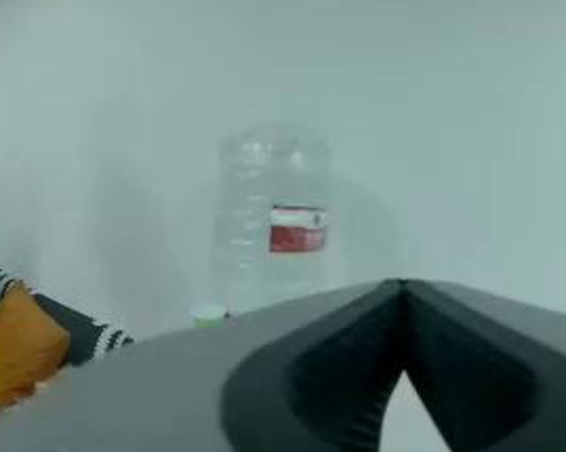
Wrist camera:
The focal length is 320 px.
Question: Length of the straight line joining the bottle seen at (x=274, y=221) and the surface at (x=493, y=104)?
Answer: 74.6 centimetres.

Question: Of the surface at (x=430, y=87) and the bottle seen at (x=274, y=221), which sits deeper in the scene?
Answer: The surface at (x=430, y=87).

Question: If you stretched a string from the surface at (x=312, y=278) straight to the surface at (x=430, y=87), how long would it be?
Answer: 66.5 centimetres.

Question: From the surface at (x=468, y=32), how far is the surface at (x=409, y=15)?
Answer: 21.9 centimetres.

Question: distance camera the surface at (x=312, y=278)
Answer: 75.6 centimetres.

